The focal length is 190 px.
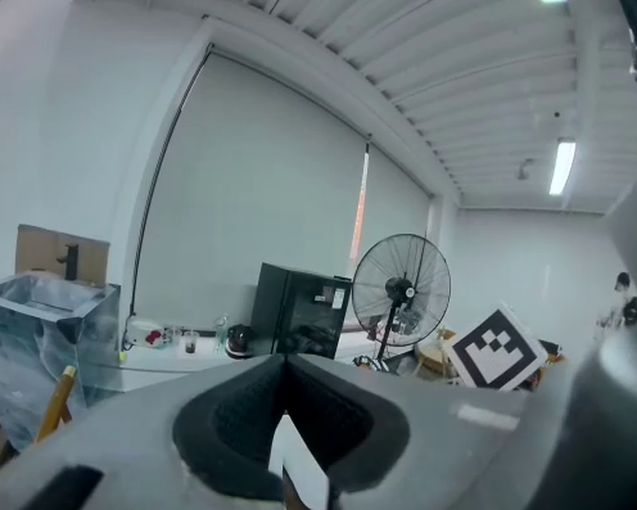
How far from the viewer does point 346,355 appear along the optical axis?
69.10 inches

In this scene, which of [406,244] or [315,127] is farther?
[315,127]

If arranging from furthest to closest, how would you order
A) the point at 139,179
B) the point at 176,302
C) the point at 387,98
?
1. the point at 387,98
2. the point at 176,302
3. the point at 139,179

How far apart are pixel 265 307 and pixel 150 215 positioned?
90.1cm

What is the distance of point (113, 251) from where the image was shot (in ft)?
2.105

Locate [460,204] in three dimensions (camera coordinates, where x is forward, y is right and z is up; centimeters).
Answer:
(357.6, 290.6, 100.8)

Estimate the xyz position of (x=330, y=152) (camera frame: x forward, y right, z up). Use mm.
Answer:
(1725, 135, 963)

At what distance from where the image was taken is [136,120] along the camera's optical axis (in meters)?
0.637

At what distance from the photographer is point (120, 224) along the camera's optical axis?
655 mm

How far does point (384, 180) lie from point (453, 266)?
2.538m

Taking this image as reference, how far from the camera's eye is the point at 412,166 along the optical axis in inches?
100.55

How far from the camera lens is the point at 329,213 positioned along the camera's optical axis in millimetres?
1762

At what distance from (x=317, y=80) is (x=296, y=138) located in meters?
0.593

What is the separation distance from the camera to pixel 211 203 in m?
1.126

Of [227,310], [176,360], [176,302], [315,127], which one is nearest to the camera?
[176,360]

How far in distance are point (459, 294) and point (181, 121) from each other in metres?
4.667

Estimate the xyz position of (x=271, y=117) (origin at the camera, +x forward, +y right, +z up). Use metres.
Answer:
(1.332, -0.336, 1.101)

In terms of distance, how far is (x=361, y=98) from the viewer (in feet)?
5.266

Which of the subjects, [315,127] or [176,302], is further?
[315,127]

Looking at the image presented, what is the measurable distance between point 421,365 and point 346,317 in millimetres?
986

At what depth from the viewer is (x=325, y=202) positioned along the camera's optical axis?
1.722 m

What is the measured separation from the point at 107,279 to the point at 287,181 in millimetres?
1358

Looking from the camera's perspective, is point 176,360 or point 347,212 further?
point 347,212
